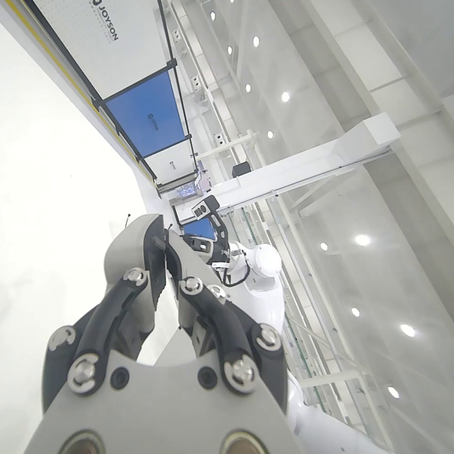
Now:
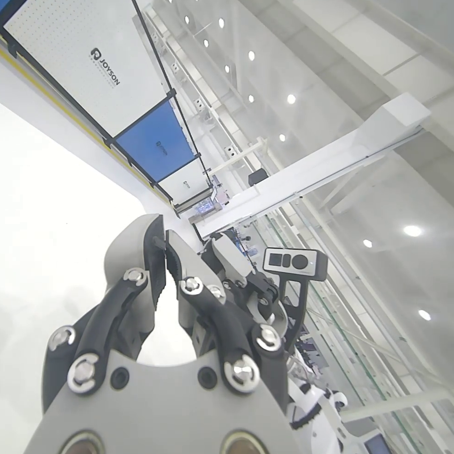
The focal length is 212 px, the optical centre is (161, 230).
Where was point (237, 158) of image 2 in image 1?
[225, 147]
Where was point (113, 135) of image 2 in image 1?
[103, 97]
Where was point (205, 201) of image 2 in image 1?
[188, 185]
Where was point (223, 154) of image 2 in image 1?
[212, 141]
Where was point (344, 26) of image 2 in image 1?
[349, 34]
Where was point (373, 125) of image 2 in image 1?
[352, 137]
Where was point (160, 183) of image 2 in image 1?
[146, 159]
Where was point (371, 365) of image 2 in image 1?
[307, 352]
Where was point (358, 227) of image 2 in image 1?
[319, 231]
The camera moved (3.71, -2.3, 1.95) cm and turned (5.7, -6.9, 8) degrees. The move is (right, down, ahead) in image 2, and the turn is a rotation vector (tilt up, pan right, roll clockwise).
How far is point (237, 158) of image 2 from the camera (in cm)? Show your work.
Match in image 1: (225, 147)
Lens distortion: small
Without the rotation = (225, 147) rotated by (-5.7, 6.9, -8) degrees = (240, 158)
Disparity in x = 240 − 237 = 3 px, too small to triangulate
Depth by eye ≈ 450.0 cm
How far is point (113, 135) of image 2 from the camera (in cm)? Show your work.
Match in image 1: (103, 97)
Lens distortion: small
Without the rotation = (103, 97) rotated by (-5.7, 6.9, -8) degrees = (117, 135)
Disparity in x = 117 − 113 = 4 px, too small to triangulate
Depth by eye ≈ 234.6 cm
